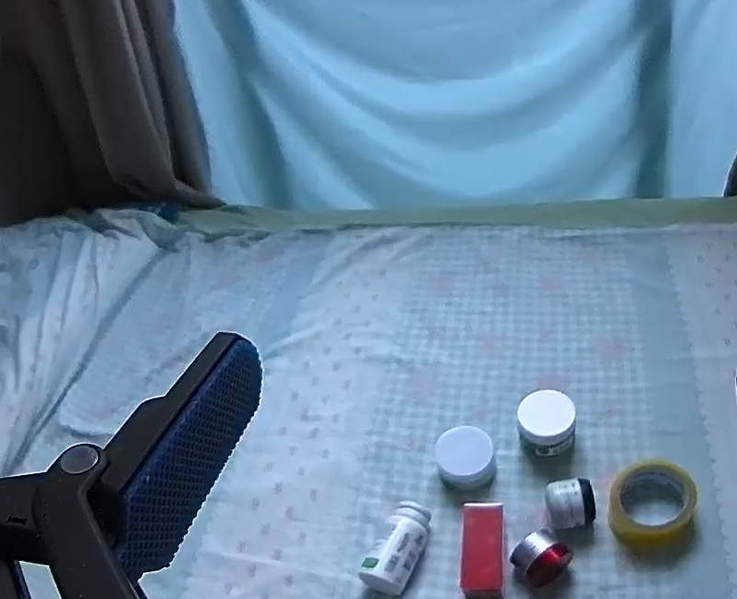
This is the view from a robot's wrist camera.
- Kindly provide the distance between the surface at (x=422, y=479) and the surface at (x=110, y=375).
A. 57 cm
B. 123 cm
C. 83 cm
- A
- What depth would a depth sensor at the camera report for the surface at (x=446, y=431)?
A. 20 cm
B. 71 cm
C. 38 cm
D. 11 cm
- B
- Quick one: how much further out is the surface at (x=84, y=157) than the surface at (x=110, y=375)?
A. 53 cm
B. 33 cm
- B
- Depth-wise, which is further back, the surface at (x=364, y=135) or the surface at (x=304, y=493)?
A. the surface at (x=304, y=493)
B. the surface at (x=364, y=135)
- B
